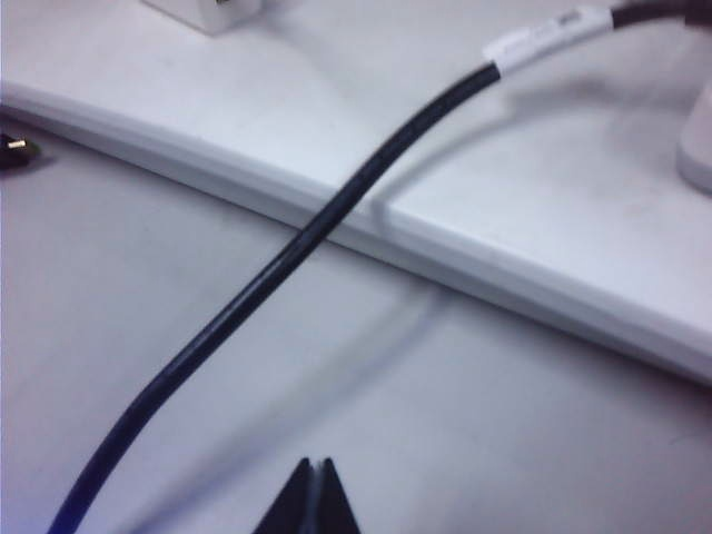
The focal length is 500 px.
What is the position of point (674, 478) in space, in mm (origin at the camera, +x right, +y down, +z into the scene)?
(90, 62, 147)

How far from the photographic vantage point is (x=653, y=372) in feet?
0.542

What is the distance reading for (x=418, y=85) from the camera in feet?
0.643

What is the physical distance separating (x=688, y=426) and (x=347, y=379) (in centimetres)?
10.7

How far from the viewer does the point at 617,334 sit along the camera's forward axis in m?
0.133

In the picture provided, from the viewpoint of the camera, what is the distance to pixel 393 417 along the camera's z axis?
167 millimetres

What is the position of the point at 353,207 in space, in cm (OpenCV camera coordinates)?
(-0.3, -1.7, 14.9)

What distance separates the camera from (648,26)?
205 mm

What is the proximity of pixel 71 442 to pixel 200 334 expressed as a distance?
0.079m

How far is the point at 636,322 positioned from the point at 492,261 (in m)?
0.039

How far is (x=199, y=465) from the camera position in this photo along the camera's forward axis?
0.543ft

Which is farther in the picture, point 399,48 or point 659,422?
point 399,48

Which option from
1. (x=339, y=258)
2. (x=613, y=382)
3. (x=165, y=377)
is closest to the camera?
(x=165, y=377)

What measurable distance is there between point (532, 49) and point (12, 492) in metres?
0.221

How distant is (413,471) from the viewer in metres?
0.156

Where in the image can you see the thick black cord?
[335, 221]

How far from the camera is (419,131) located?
0.511 ft

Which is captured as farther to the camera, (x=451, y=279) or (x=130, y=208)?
(x=130, y=208)
